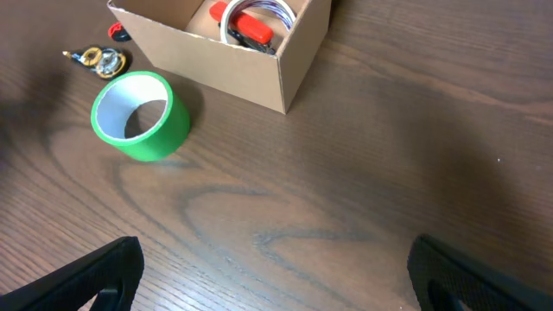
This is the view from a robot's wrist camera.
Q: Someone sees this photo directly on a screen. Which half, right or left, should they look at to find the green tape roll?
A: Left.
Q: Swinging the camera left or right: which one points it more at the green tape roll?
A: Left.
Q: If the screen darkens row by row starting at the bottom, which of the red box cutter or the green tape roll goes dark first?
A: The green tape roll.
